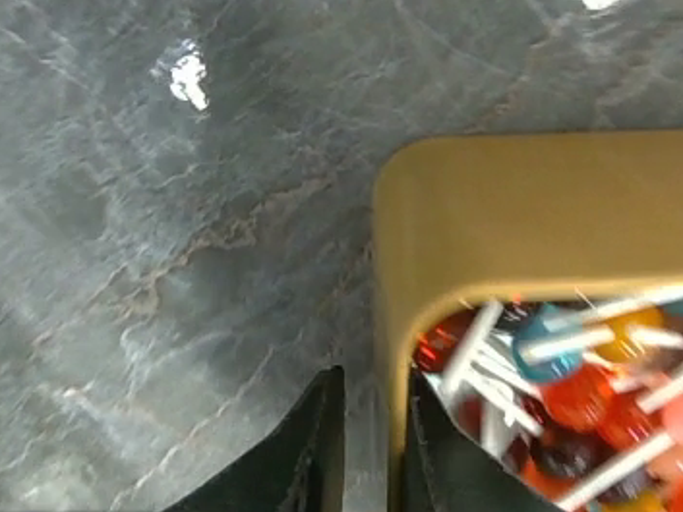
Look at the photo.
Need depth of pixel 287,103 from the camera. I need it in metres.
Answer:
0.13
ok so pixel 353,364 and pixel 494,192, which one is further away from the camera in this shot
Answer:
pixel 353,364
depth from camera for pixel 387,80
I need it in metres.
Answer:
0.13
